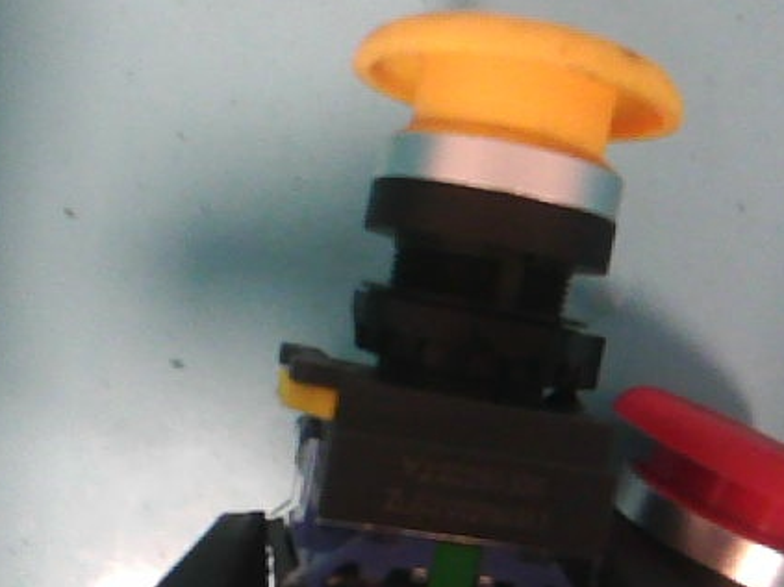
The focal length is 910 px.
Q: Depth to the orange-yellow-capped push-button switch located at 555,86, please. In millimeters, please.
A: Its depth is about 98 millimeters.
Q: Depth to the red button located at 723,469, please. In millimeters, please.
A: Its depth is about 124 millimeters.
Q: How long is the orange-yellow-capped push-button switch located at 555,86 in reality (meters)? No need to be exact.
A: That's around 0.04 meters.
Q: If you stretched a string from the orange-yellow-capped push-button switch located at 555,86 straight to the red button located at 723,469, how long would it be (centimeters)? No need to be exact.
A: approx 6 centimeters
